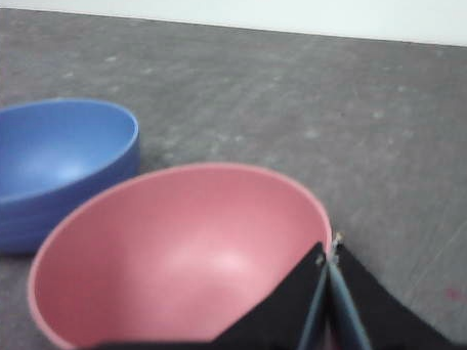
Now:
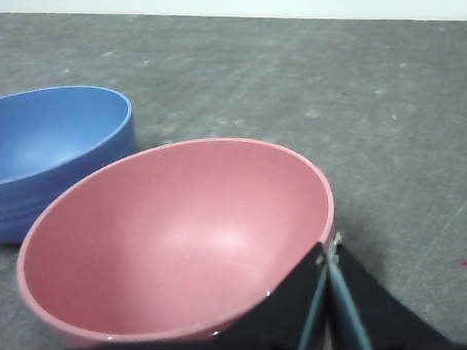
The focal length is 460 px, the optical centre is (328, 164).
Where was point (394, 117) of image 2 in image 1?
[391, 142]
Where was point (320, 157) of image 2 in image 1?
[317, 179]
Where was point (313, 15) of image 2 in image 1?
[316, 31]
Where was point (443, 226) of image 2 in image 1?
[434, 256]
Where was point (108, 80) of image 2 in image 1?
[111, 87]
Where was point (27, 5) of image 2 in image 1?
[30, 3]
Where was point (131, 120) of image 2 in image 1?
[137, 140]
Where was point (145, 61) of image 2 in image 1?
[148, 70]
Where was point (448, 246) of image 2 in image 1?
[437, 276]
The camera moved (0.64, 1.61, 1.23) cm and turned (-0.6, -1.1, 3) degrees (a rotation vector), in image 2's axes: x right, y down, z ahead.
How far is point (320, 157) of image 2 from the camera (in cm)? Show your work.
Same point in image 1: (317, 179)
Lens distortion: small
Corrected for the turn = (317, 179) rotated by (0.6, 1.1, -3) degrees = (327, 175)
Disparity in y = 175 − 157 = 18 px
Pixels from centre = 175 − 164 = 11 px
Depth = (focal length × move down − pixels from centre × move ahead) ÷ disparity = (460 × 1.61 − 11 × 1.23) ÷ 18 = (740.6 − 13.53) ÷ 18 = 727.07 ÷ 18 = 40.4 cm
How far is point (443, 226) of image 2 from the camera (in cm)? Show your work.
Same point in image 1: (434, 256)
Lens distortion: small
Corrected for the turn = (434, 256) rotated by (0.6, 1.1, -3) degrees = (448, 246)
Disparity in y = 246 − 226 = 20 px
Pixels from centre = 246 − 164 = 82 px
Depth = (focal length × move down − pixels from centre × move ahead) ÷ disparity = (460 × 1.61 − 82 × 1.23) ÷ 20 = (740.6 − 100.86) ÷ 20 = 639.74 ÷ 20 = 32.0 cm
